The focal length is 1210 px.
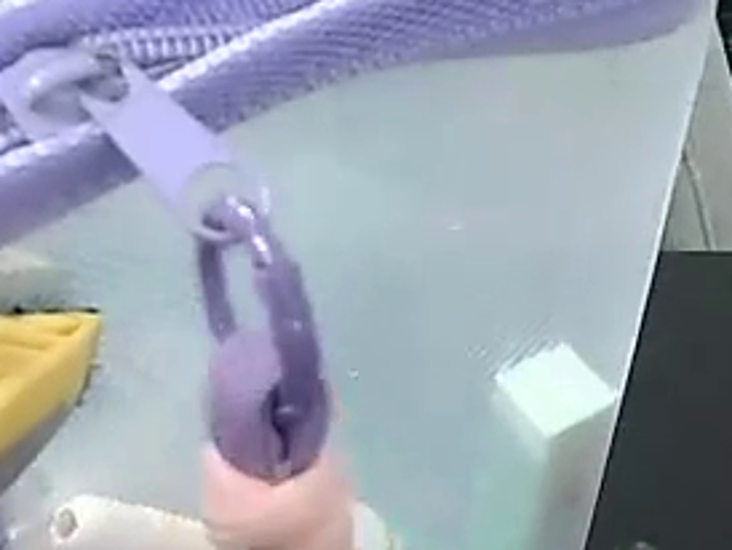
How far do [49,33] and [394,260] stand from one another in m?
0.067

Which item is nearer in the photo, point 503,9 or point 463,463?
point 503,9

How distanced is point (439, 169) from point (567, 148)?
2.3 centimetres

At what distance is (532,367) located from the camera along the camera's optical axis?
0.723 feet

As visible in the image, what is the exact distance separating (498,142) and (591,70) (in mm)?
18

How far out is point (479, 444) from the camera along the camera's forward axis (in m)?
0.226

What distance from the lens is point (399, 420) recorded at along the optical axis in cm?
21.4

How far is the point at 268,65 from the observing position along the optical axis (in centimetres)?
15.0

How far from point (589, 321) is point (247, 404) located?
4.20 inches

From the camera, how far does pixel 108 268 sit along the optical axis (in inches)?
6.39

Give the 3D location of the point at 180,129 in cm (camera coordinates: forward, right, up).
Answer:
(13.6, -2.1, 1.6)

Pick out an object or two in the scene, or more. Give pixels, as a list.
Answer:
- pink cord (265,513)

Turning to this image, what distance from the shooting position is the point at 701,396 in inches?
14.69

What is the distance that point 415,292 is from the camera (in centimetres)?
19.8

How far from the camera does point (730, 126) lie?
2.201 ft

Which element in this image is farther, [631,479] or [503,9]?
[631,479]

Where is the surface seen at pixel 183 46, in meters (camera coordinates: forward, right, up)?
(0.151, -0.022, 0.028)
